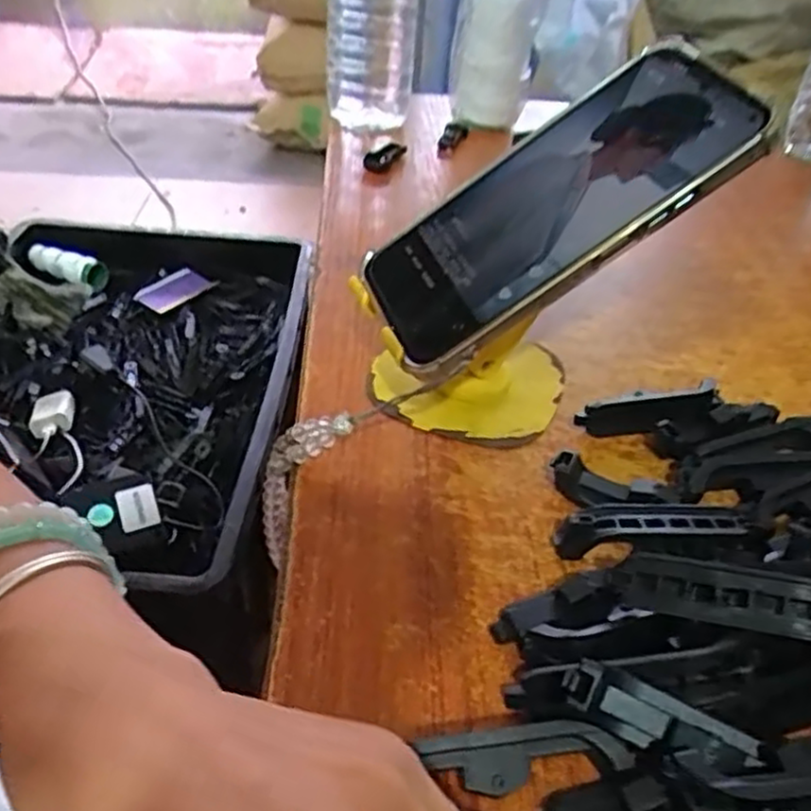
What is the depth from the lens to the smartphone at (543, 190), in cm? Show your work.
Edge pixels: (389, 328), (738, 83)
Physical size across the line of sight ≈ 17.7 cm
Size in pixels = √((738 - 389)² + (328 - 83)²) = 426 px
Focal length ≈ 740 px
Depth = focal length × physical size / size in pixels = 740 × 17.7 / 426 = 30.7 cm
